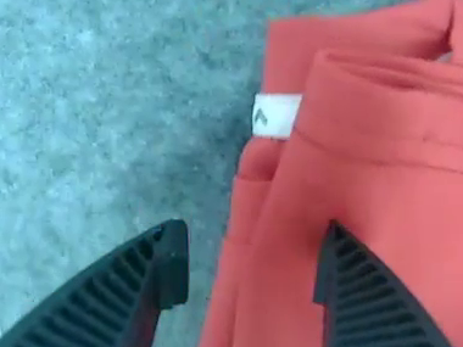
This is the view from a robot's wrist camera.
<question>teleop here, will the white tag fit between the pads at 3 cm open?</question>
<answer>yes</answer>
